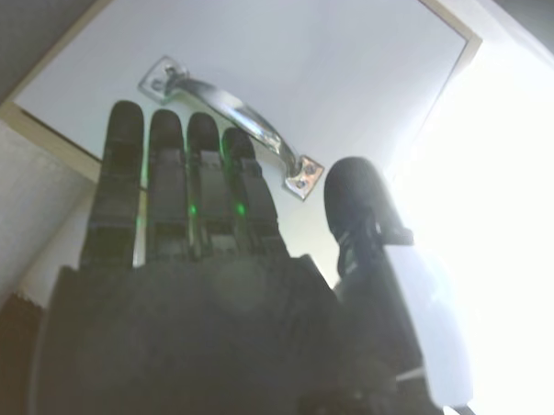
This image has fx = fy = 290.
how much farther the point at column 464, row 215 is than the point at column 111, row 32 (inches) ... 9.6
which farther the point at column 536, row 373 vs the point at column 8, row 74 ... point at column 536, row 373
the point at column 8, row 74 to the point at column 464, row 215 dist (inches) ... 21.9
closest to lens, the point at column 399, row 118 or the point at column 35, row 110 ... point at column 35, row 110
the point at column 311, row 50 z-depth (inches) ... 9.5
